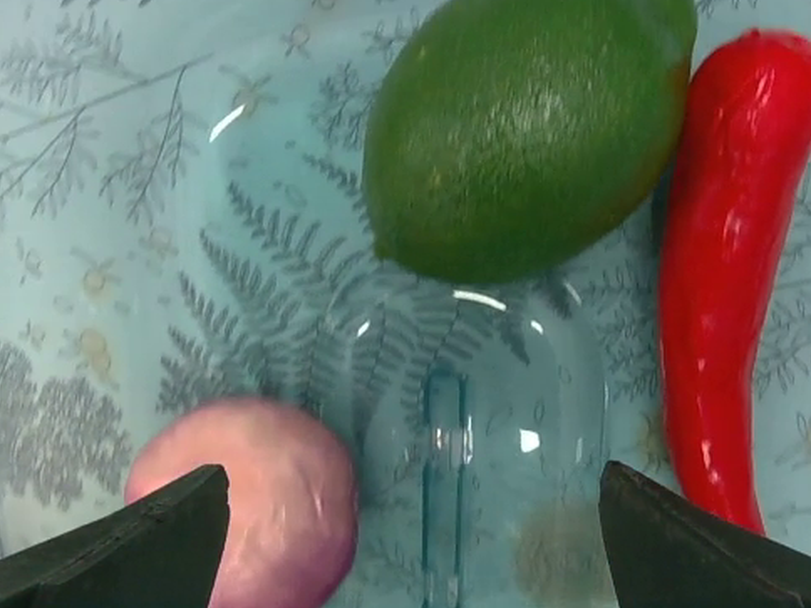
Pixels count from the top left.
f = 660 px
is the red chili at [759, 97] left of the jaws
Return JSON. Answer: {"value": false}
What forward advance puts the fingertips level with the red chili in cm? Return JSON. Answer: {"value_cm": 6.3}
